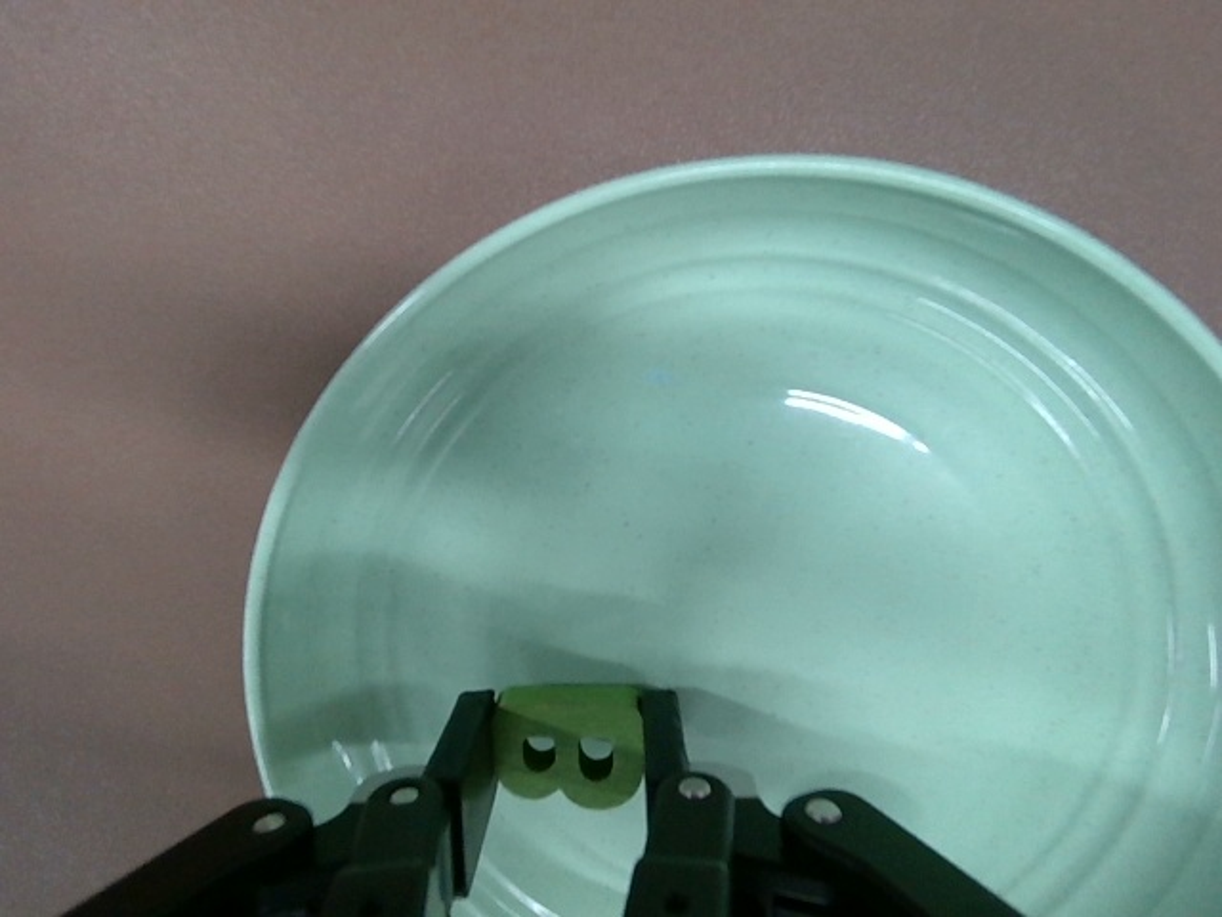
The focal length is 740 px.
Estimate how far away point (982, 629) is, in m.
0.15
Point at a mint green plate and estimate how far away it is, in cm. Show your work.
Pixel: (829, 447)
Endpoints: (731, 774), (815, 159)
Apparent size = √((815 - 731)² + (774 - 159)²) = 621 px
True size ≈ 12.4 cm
Depth = focal length · true size / apparent size = 740 · 12.4 / 621 = 14.8 cm
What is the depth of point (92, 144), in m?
0.15
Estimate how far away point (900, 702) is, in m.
0.15
